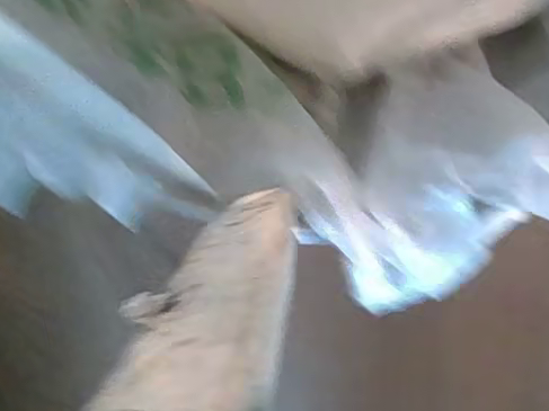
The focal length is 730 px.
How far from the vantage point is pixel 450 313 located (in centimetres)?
62.5

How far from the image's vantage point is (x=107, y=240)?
23.20 inches

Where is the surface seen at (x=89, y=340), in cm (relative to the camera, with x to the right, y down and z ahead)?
(-15.0, 11.4, 64.4)

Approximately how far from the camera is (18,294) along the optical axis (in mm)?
618

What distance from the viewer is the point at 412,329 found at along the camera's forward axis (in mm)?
636

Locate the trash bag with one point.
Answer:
(380,21)

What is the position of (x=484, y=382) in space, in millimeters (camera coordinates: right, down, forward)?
(200, 170, 669)

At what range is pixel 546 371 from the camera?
66.8 cm

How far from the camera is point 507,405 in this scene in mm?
687

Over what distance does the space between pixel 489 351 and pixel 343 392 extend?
143 mm

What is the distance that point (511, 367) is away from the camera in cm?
66.0

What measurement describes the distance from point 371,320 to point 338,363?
0.058m

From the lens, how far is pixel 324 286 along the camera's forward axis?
611 millimetres
